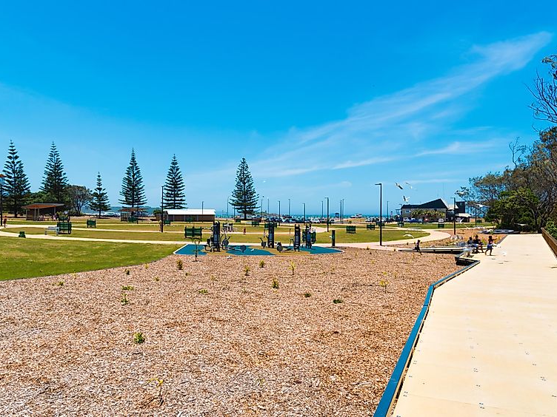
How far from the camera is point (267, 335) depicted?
764cm

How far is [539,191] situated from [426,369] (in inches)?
2412

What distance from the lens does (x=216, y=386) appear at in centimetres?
538

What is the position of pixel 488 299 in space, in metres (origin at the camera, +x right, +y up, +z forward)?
(4.70, -2.05, 8.86)

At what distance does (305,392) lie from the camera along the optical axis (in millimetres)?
5210

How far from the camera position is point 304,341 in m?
7.30

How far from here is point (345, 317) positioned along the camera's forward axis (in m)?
8.98

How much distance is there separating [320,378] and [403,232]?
140ft

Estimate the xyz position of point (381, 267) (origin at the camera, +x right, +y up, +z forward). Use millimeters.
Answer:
(4528, -2589, 17314)

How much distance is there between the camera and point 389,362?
20.4 ft

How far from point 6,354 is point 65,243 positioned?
20.2m

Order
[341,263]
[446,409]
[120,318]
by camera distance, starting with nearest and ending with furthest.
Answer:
[446,409]
[120,318]
[341,263]

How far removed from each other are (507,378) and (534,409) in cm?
76

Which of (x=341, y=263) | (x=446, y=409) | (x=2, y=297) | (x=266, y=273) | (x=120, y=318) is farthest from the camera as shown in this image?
(x=341, y=263)

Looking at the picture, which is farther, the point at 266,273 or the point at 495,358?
the point at 266,273

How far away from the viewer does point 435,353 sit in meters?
5.38

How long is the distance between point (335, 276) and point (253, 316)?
6353 mm

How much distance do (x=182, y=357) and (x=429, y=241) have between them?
2946 centimetres

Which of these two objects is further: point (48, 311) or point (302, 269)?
point (302, 269)

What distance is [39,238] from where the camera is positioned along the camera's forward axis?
28333mm

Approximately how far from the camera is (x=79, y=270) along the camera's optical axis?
15075mm

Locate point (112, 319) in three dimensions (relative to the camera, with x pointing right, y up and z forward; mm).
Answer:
(-3659, -2454, 8617)

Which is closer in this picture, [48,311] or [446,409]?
[446,409]
